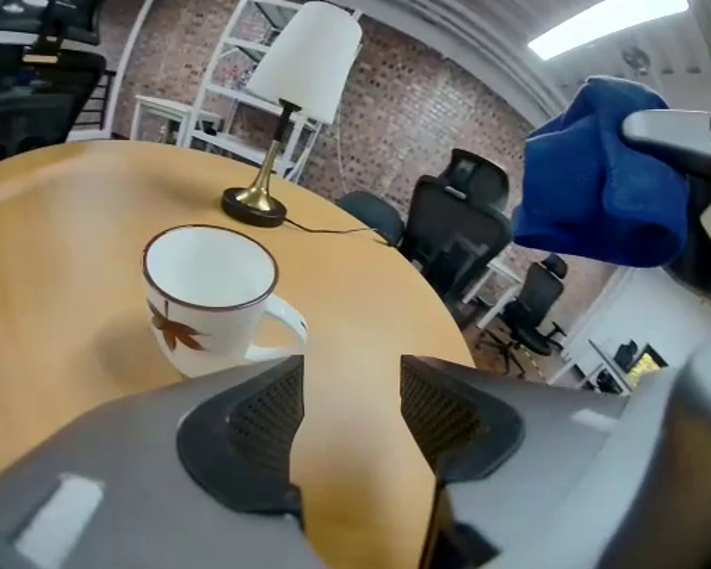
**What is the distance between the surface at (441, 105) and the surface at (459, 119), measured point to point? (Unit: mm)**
Somewhere around 249 mm.

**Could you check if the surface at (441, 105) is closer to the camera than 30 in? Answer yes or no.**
no

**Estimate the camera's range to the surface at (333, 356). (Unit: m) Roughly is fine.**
Depth: 0.22 m.

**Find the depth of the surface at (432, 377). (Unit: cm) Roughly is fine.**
Its depth is about 7 cm.

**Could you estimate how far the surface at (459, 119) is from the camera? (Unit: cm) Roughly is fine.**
Around 170 cm.

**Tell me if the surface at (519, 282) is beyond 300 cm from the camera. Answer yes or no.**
no

